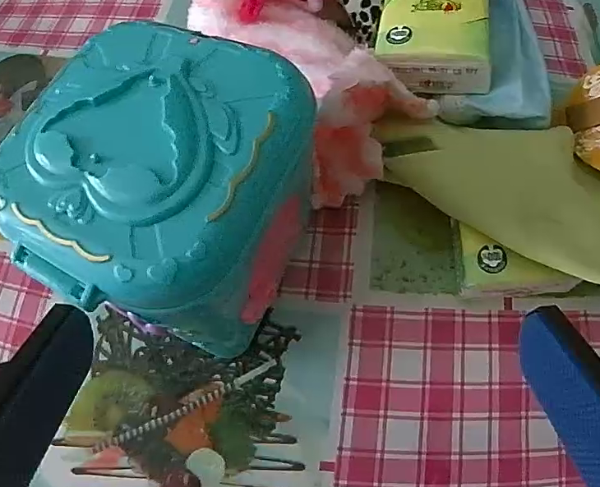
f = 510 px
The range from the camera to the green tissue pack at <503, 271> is 164 mm.
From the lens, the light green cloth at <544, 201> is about 162 mm away.
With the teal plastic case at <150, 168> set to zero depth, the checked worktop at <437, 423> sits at 53 mm.
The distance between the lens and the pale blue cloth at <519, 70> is 183 mm.
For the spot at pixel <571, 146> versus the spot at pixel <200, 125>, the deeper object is the spot at pixel <571, 146>.
